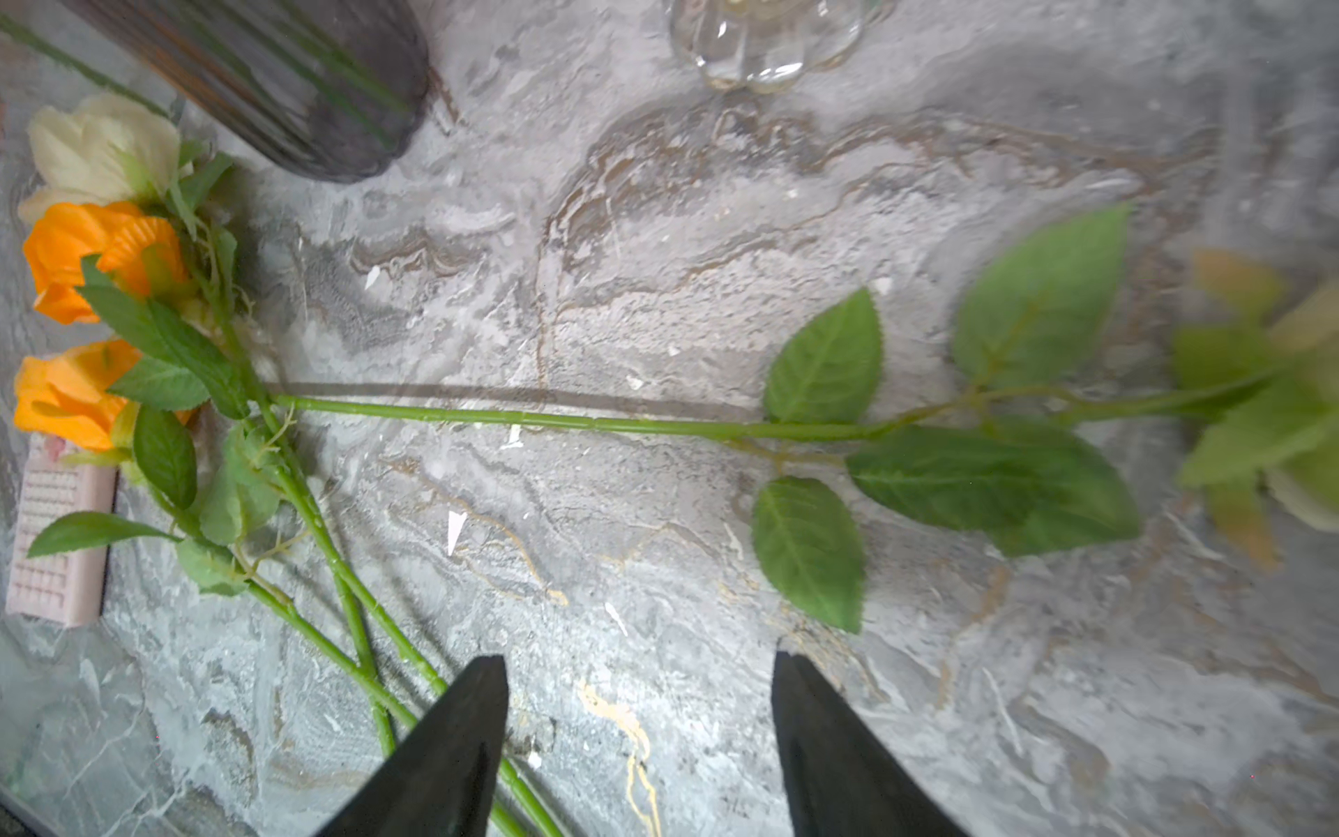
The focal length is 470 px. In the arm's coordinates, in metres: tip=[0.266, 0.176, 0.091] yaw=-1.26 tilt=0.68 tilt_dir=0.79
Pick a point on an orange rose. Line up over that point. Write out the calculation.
Orange rose: at (127, 228)
Where the gripper would land: (725, 591)
Gap right in the picture: about -0.301 m
Gap up in the picture: about 0.156 m
Picture right, in the arm's axes = (cos(yaw), sin(yaw)) = (cos(-1.26), sin(-1.26)) = (0.306, -0.952)
Picture up, in the arm's axes = (-sin(yaw), cos(yaw)) = (0.952, 0.306)
Move = gap right * picture right + gap up * picture up = -0.301 * (0.306, -0.952) + 0.156 * (0.952, 0.306) = (0.056, 0.334) m
Goal = tip + move = (0.266, 0.176) + (0.056, 0.334) = (0.322, 0.510) m
Length of the move = sqrt(0.056^2 + 0.334^2) = 0.339 m
Lined up already (within 0.02 m)? 0.339 >= 0.02, so no
